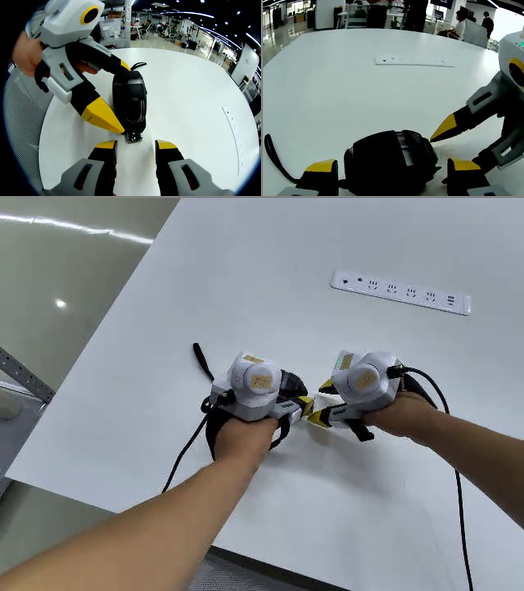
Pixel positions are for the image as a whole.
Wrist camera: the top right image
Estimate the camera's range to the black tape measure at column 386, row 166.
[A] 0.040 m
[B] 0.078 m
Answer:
B
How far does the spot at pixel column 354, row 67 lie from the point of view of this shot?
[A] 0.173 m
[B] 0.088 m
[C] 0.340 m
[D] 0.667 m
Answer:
C
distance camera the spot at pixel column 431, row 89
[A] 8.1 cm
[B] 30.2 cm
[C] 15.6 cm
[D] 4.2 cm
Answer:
B
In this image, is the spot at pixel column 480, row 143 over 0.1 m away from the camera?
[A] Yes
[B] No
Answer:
A
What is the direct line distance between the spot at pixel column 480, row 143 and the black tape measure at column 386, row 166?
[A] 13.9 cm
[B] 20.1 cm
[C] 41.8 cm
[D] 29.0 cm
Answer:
B
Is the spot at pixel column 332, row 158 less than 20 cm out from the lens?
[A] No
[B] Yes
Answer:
B
